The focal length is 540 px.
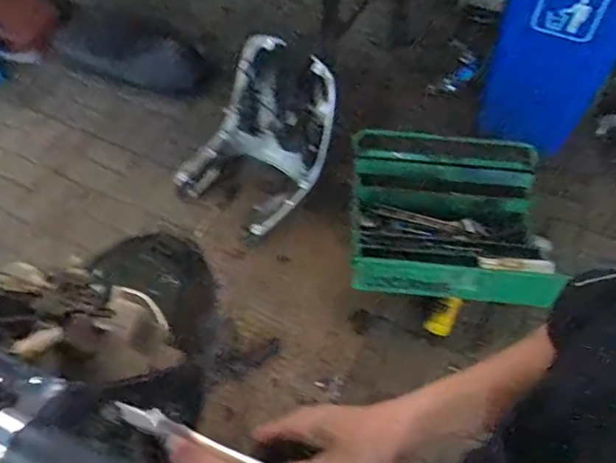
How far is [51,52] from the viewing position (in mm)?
2092

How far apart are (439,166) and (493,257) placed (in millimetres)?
371

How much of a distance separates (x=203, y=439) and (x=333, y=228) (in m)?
1.317

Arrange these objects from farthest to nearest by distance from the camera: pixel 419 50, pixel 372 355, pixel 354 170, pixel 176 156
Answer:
1. pixel 419 50
2. pixel 176 156
3. pixel 354 170
4. pixel 372 355

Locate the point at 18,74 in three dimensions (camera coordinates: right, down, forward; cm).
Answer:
(-110.6, -59.9, 207.4)

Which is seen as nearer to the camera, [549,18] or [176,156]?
[549,18]

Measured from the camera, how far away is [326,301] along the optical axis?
63.48 inches

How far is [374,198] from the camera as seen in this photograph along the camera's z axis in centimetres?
170.3

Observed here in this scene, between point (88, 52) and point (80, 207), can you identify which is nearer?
point (80, 207)

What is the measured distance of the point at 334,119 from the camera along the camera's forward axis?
1.672m

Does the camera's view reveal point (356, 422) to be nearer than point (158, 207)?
Yes

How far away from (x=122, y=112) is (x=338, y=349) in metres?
1.294

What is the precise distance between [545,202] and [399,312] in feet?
2.062

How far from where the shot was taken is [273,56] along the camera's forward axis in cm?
169.1

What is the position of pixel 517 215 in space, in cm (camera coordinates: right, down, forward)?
(65.8, -5.0, 170.1)

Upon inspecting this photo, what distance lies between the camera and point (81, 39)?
212.5 centimetres

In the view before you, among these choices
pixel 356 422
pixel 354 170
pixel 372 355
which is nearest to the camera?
pixel 356 422

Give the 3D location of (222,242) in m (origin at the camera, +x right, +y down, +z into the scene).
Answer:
(-0.268, 0.033, 1.696)

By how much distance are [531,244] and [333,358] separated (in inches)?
28.17

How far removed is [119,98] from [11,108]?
385mm

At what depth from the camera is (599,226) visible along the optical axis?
1.758 metres

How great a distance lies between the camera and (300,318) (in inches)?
61.69

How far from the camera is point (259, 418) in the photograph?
1380 millimetres
